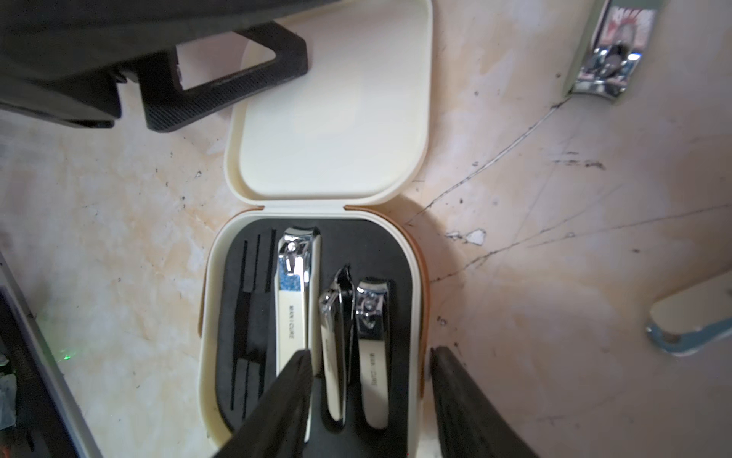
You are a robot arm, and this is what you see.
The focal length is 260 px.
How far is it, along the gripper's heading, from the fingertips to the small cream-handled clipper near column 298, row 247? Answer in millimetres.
30 millimetres ahead.
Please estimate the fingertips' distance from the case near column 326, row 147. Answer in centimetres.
9.7 centimetres, roughly.
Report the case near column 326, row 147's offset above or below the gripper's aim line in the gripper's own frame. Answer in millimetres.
It's 63 millimetres up.
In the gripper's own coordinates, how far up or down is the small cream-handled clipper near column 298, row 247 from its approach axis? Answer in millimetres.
You'd move 32 millimetres up.
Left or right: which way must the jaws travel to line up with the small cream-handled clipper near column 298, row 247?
That's left.
